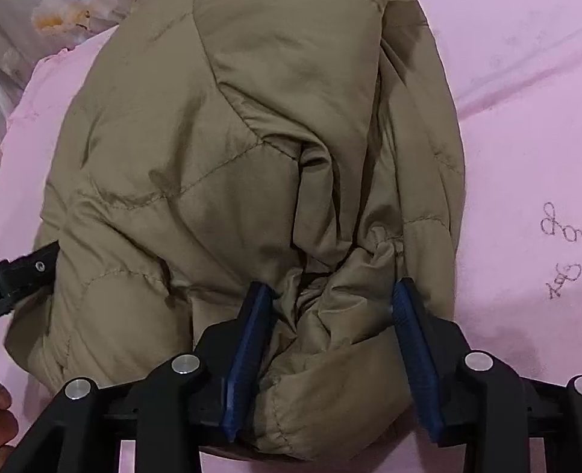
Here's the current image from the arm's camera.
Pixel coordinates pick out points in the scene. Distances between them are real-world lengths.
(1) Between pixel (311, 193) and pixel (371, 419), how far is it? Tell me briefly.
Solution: ~73 millimeters
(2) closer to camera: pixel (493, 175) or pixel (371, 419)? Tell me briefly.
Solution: Pixel (371, 419) is nearer.
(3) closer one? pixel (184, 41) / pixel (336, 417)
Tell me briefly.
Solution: I'd say pixel (336, 417).
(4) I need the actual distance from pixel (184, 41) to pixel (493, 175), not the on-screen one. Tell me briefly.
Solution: I'd say 143 millimeters.
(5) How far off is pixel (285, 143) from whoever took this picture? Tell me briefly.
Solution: About 113 millimeters from the camera.
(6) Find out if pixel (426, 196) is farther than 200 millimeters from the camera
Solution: no
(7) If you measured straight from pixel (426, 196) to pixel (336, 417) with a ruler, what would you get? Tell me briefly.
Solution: Roughly 80 millimeters in a straight line.
